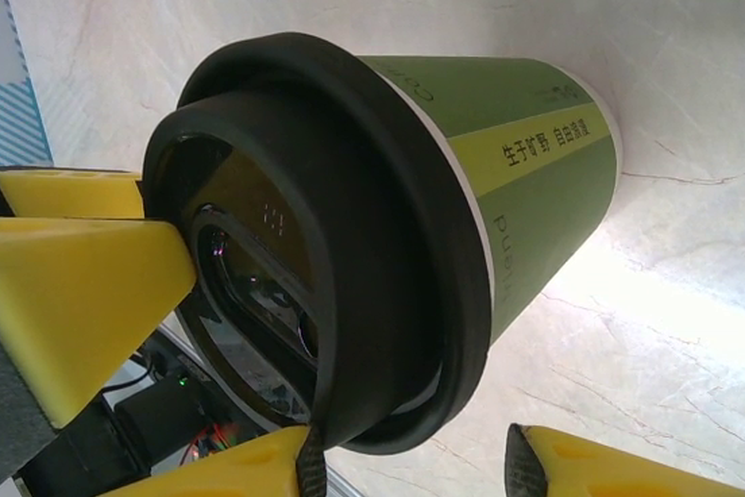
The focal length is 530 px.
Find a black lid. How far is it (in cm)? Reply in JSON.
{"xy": [338, 305], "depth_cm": 7.9}
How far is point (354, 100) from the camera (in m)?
0.082
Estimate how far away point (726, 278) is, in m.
0.159
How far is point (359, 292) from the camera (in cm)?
8.0
